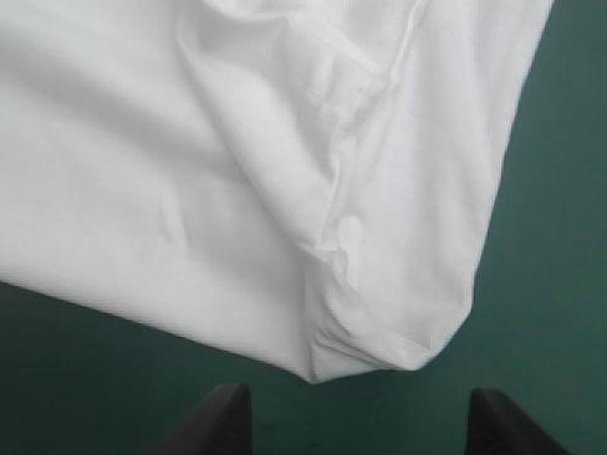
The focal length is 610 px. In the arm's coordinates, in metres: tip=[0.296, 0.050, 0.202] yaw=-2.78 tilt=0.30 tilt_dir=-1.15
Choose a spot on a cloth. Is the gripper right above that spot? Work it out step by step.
Cloth: at (260, 179)
Where the gripper would land: (360, 341)
Gap right in the image ≈ -0.038 m
Gap up in the image ≈ 0.059 m
Image right, in the arm's axes = (cos(yaw), sin(yaw)) = (cos(-2.78), sin(-2.78)) = (-0.935, -0.354)
Image up, in the arm's axes = (-sin(yaw), cos(yaw)) = (0.354, -0.935)
Move = gap right × image right + gap up × image up = -0.038 × (-0.935, -0.354) + 0.059 × (0.354, -0.935) = (0.056, -0.042) m
Goal = tip + move = (0.296, 0.050) + (0.056, -0.042) = (0.352, 0.008) m
Distance to move = √(0.056² + (-0.042)²) = 0.070 m
Lined up (within 0.02 m)? 0.070 ≥ 0.02, so no
